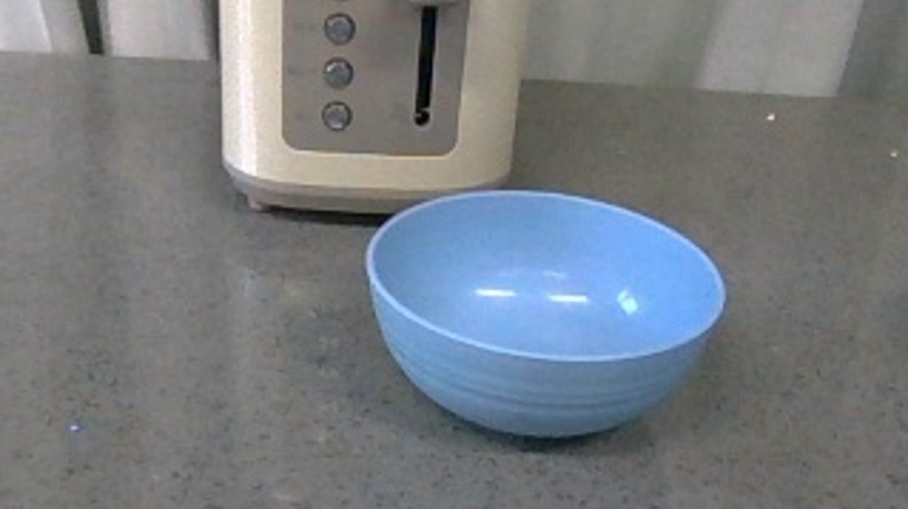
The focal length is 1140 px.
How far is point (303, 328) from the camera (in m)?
0.50
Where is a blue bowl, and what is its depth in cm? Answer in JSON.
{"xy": [545, 314], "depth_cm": 48.9}
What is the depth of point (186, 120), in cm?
69.9
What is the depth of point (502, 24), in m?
0.52
